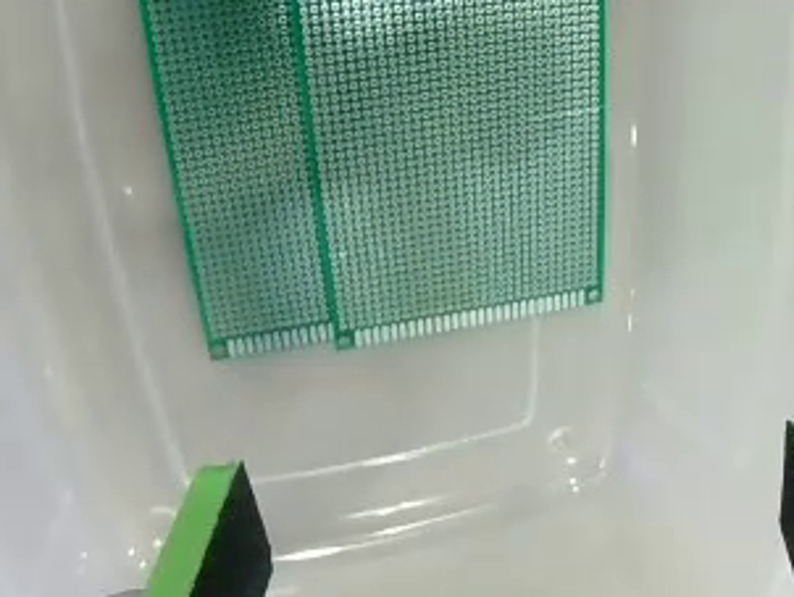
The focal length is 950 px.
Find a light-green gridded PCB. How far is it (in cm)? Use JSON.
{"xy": [445, 14], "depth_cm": 23.7}
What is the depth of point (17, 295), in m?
0.242
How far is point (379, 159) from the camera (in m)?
0.249
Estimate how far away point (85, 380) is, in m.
0.257
